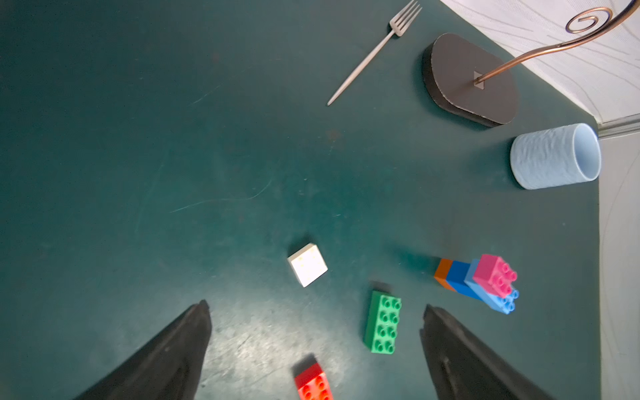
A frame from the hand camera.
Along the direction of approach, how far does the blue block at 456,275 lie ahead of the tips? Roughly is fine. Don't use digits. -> One hundred sixty millimetres
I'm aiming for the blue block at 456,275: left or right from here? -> Right
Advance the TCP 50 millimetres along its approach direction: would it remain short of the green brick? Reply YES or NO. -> YES
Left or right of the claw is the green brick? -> Right
